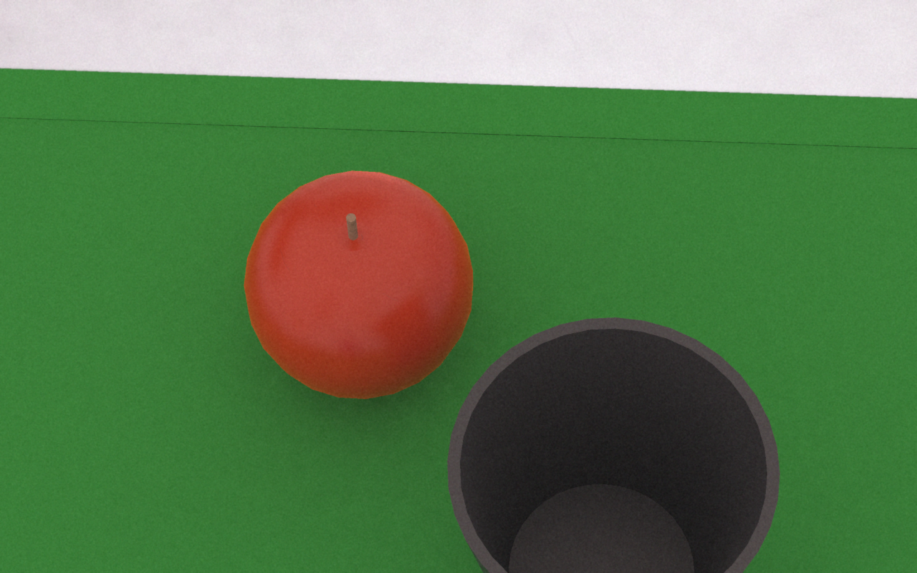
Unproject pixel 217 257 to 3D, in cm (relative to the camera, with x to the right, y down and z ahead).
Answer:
(-6.9, -0.8, 67.1)

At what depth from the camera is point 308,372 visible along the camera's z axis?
0.619 m

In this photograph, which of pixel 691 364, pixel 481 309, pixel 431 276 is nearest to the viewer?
pixel 691 364

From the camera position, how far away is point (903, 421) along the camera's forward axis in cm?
64.5

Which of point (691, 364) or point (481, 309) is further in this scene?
point (481, 309)

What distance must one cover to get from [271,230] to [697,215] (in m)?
0.130

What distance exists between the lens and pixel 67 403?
65.2 centimetres

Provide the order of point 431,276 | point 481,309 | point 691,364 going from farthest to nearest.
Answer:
1. point 481,309
2. point 431,276
3. point 691,364

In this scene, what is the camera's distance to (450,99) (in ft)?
2.272

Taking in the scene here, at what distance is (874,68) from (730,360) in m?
1.474

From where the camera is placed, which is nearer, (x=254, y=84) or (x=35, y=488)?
(x=35, y=488)

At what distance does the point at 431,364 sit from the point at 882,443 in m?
0.126

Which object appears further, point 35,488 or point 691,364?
point 35,488

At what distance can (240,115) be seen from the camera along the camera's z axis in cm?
69.1

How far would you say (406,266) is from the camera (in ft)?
1.998

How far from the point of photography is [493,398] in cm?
57.4

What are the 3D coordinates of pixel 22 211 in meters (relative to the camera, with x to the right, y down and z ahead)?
(-0.126, -0.022, 0.679)

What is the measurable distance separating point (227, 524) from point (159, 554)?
0.020 m

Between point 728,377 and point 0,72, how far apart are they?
0.256 meters

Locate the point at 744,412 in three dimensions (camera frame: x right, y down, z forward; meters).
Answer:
(0.069, 0.030, 0.567)

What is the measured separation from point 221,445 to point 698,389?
0.141 metres

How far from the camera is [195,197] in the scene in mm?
680

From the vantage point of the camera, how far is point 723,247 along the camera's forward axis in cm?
67.0
